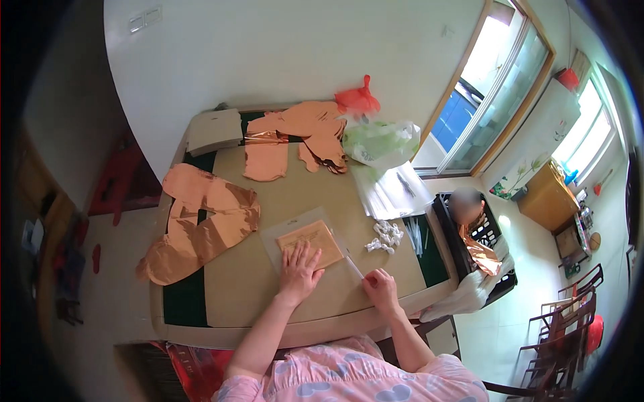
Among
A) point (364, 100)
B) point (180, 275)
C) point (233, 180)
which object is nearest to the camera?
point (180, 275)

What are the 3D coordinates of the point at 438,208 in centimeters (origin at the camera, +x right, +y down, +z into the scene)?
(40.5, 3.2, 67.2)

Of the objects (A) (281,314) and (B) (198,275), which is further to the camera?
(B) (198,275)

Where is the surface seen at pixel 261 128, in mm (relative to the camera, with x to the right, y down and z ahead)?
(-264, -282, 761)

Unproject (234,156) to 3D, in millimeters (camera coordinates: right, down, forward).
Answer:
(-327, -152, 665)

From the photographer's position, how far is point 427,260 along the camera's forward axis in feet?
1.882

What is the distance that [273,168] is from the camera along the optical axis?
65.1 centimetres

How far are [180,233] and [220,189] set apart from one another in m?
0.186

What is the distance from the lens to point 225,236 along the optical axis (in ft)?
1.612

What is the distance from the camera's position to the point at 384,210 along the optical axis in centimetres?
62.7

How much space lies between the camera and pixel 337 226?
573mm

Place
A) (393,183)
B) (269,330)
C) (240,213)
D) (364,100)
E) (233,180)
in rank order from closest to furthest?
(269,330)
(240,213)
(233,180)
(393,183)
(364,100)

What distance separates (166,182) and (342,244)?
614 mm

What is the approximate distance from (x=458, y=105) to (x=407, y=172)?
199.1cm

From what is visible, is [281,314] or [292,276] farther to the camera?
[292,276]

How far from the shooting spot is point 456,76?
92.2 cm

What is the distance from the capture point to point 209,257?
449 millimetres

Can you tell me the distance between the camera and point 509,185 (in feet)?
6.279

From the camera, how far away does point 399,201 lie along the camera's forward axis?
655mm

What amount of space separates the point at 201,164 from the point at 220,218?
1.159 feet

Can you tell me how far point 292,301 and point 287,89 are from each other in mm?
924

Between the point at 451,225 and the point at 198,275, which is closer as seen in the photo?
the point at 198,275

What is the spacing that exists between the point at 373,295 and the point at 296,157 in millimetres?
500
